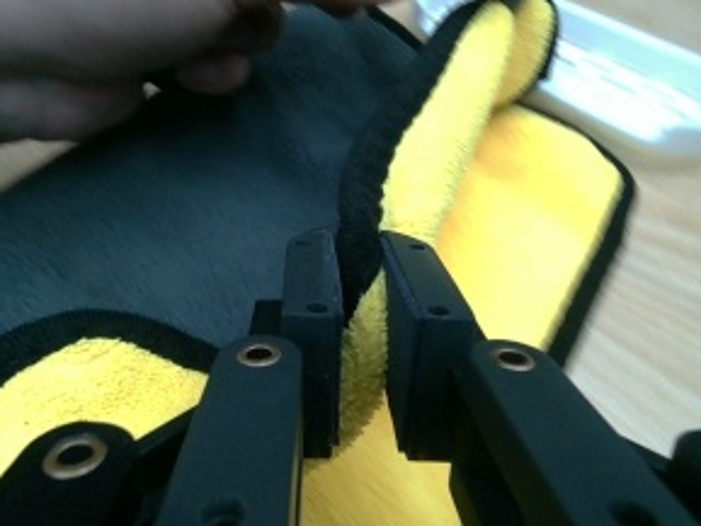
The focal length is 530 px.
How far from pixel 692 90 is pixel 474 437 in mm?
263

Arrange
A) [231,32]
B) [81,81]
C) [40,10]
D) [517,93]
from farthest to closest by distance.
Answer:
1. [517,93]
2. [231,32]
3. [81,81]
4. [40,10]

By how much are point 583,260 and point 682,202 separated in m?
0.066

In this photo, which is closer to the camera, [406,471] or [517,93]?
[406,471]

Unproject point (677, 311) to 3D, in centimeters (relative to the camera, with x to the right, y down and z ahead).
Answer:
(11.6, 1.7, 19.6)

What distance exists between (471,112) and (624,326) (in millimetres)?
93

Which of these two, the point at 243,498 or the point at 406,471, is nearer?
the point at 243,498

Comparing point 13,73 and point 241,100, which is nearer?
point 13,73

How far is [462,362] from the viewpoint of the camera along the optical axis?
0.077 m

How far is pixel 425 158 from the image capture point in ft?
0.451

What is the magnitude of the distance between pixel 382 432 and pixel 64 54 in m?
0.133

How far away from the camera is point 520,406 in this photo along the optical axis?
2.52 inches

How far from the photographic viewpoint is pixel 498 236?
20.6 centimetres

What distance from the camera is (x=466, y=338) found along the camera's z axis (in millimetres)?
78

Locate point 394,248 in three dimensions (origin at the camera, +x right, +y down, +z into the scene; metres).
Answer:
(0.008, -0.003, 0.100)

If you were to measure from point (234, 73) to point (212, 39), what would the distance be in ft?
0.095

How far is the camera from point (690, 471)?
5.9 centimetres

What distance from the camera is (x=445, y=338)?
78 mm

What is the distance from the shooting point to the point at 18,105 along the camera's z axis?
132 millimetres

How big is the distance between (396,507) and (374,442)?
1.8 cm

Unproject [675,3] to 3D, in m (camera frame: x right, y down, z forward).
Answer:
(0.214, -0.172, 0.360)

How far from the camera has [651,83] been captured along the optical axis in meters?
0.269

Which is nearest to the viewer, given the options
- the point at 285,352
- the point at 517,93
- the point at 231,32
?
the point at 285,352
